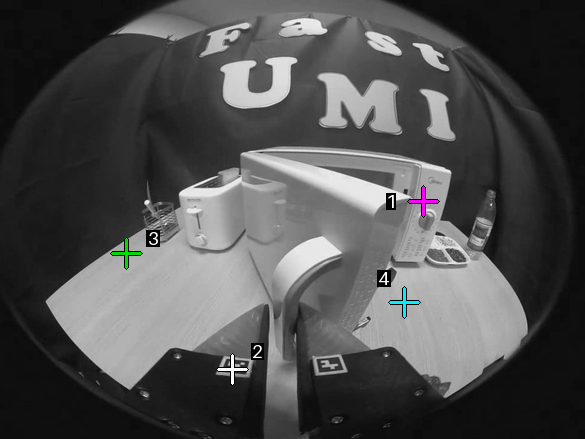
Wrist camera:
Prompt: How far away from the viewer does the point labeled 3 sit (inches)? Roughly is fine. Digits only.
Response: 17

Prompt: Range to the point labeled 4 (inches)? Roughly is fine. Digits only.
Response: 11

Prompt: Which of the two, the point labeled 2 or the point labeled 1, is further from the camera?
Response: point labeled 1

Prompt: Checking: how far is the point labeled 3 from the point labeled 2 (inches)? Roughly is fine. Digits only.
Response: 23

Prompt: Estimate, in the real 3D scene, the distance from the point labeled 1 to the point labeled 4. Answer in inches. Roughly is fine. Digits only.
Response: 8

